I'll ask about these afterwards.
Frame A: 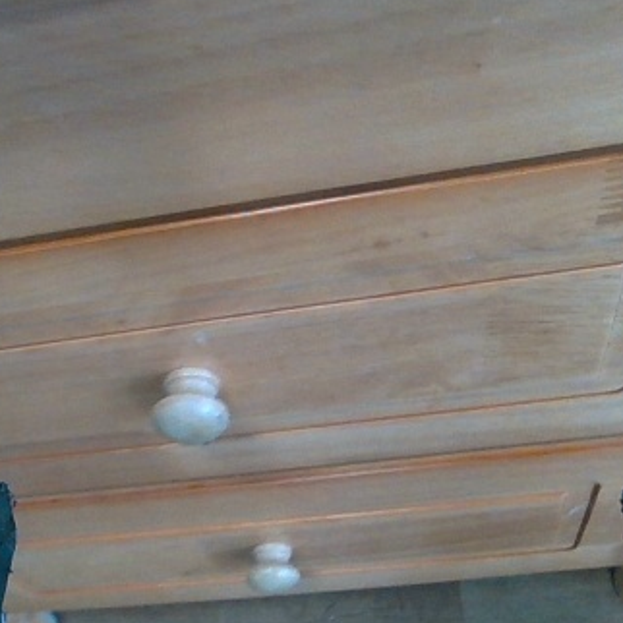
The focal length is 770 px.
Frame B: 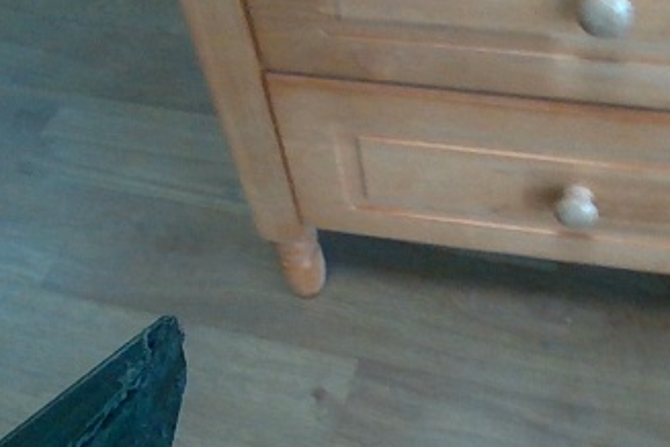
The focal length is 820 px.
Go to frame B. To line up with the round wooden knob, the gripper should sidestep right.
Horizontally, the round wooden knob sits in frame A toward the left.
